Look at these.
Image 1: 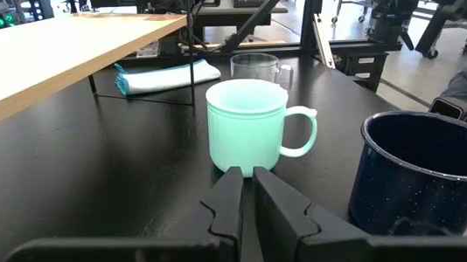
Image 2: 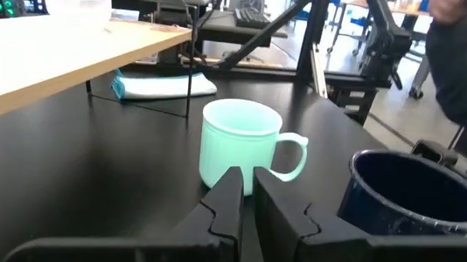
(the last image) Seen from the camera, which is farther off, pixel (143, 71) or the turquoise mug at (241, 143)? pixel (143, 71)
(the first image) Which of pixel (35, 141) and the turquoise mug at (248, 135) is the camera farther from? pixel (35, 141)
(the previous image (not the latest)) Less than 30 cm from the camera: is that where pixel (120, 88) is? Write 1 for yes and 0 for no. 0
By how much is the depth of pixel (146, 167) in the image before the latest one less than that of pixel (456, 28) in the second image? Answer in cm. 12.4
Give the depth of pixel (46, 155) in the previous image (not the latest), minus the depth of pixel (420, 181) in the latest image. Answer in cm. 8.5
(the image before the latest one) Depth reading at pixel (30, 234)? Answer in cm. 24.5
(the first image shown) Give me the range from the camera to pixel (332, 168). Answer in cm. 33.2
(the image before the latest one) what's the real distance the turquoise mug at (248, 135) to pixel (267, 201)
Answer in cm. 19.3
